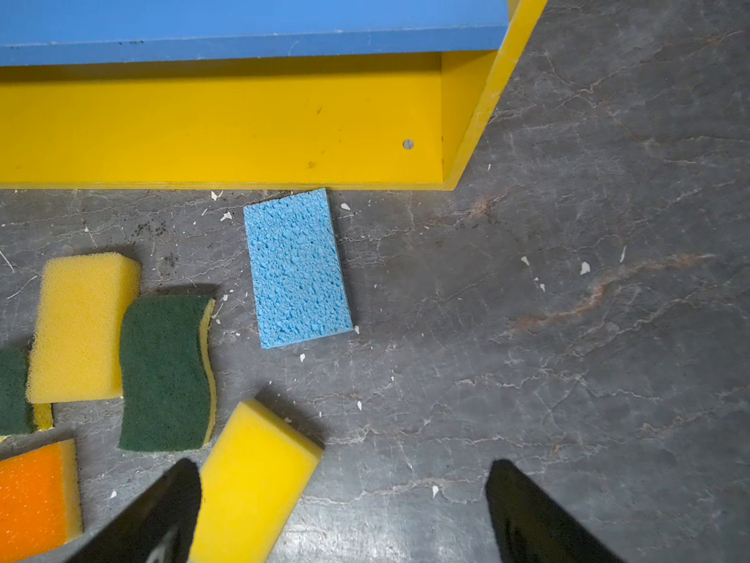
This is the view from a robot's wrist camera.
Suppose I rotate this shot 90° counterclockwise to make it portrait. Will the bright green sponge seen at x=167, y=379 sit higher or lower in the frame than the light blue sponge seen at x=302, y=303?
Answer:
Lower.
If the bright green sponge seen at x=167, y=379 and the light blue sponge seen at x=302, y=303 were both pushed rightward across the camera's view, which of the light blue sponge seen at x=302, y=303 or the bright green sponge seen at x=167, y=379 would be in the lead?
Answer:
The light blue sponge.
